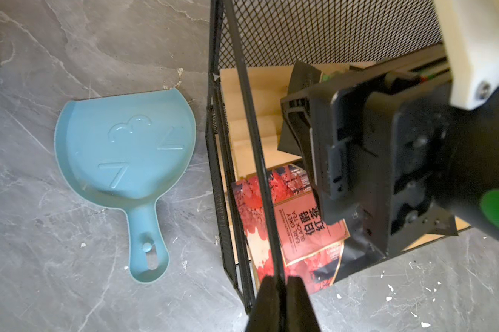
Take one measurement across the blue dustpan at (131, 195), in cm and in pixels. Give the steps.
Real size ~ 20.2 cm
Edges: (120, 96), (142, 282)
Apparent size = sqrt((142 - 120)**2 + (282 - 96)**2) = 187 px
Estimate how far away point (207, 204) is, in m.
0.31
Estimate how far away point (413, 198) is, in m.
0.09
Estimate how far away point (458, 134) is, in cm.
8.2
